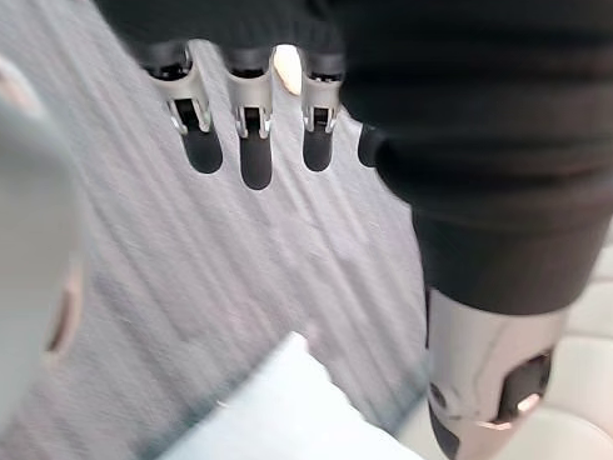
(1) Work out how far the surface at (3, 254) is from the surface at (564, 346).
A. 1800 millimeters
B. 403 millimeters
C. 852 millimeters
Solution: C
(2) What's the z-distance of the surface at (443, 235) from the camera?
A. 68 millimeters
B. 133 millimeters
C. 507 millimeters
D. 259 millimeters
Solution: A
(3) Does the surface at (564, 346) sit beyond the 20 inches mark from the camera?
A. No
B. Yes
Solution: B
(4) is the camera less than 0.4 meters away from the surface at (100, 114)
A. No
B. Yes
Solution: A
